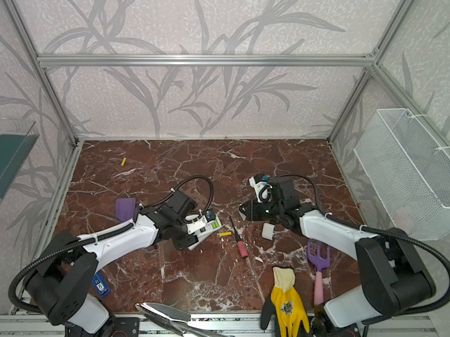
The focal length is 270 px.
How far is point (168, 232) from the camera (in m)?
0.644
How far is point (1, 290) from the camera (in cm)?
82.6
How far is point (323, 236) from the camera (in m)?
0.605
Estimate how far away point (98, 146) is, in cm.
123.4
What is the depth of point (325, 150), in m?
1.222
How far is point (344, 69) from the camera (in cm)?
102.8
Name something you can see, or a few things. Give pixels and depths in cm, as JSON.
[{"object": "green mat on shelf", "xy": [1, 165], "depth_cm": 66.4}, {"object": "white wire mesh basket", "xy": [421, 191], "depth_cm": 65.2}, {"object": "metal garden trowel", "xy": [179, 322], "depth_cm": 78.3}]
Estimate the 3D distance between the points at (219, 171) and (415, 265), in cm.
72.9
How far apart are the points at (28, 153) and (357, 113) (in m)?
1.210
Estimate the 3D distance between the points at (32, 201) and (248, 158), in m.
0.868
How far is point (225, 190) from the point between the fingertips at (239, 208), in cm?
15.7
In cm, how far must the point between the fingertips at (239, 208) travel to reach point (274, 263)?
20.9
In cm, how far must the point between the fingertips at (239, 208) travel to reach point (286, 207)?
21.7
